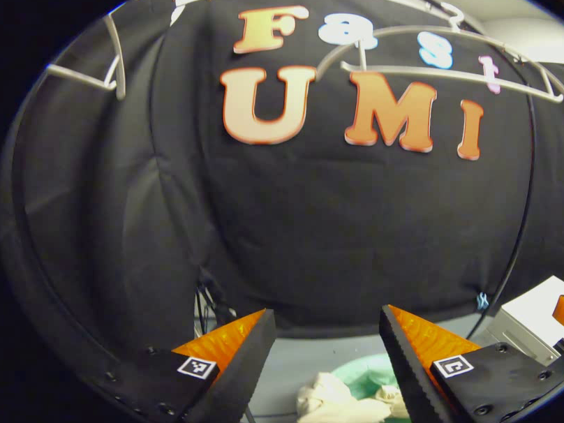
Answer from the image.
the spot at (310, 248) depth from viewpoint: 84.1 cm
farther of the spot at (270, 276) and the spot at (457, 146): the spot at (270, 276)
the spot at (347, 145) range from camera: 69.1 cm
